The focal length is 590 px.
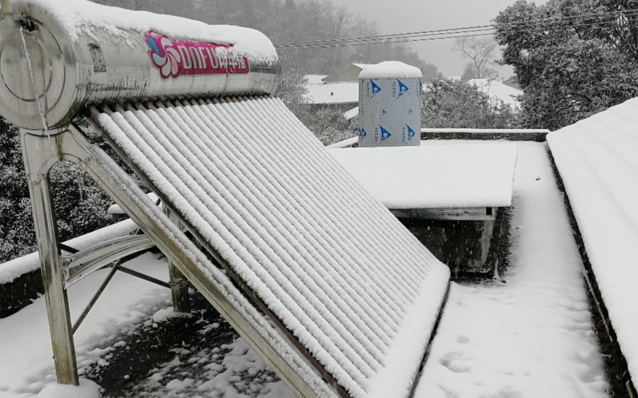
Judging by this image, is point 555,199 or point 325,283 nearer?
point 325,283

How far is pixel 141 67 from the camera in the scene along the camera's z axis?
12.3 feet

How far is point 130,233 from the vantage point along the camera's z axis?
6691mm

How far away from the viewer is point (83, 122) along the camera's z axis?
3617 millimetres

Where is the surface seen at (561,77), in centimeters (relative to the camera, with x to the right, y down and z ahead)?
(982, -492, 2392)

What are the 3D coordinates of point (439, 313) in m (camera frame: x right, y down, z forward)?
(1.00, 0.95, 4.91)

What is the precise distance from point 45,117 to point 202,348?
7.45 ft

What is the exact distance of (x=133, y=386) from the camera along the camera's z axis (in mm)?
4203

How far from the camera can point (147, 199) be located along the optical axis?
11.1 ft

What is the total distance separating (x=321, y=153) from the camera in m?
5.48

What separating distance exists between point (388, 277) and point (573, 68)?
72.2ft

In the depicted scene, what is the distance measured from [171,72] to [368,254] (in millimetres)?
1934

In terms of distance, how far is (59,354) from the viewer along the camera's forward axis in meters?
4.03

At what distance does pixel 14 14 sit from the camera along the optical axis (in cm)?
321

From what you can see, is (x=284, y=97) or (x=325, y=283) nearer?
(x=325, y=283)

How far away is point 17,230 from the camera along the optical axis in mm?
16906

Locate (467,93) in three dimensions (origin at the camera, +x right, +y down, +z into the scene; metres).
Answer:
(7.13, -5.07, 28.38)

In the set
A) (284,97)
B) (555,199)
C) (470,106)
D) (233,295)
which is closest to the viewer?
(233,295)

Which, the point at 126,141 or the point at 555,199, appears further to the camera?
the point at 555,199

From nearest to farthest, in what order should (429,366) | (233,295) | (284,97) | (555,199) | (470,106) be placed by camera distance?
(233,295) → (429,366) → (555,199) → (470,106) → (284,97)

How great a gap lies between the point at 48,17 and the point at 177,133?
104cm

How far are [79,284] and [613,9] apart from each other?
25.6 meters

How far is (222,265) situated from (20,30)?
1.71m
